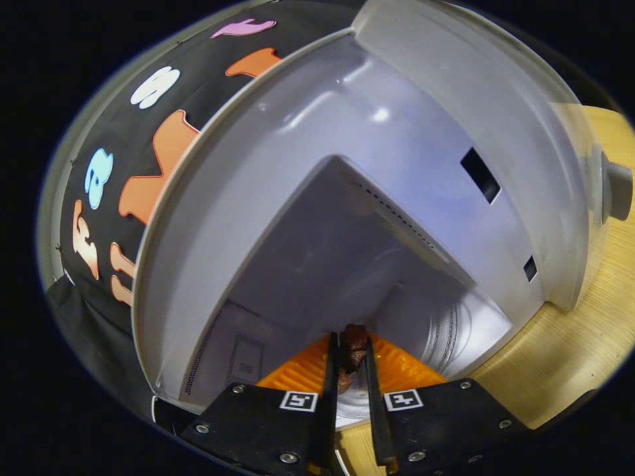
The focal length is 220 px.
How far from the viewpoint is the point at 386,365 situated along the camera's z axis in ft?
0.293

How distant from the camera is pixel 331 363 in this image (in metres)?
0.098

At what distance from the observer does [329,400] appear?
0.205 ft

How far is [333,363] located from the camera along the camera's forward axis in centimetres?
9.8

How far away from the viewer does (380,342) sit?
0.116m

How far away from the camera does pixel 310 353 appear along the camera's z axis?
109mm

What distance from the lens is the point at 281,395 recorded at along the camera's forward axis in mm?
60

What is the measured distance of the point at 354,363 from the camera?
11.0 centimetres
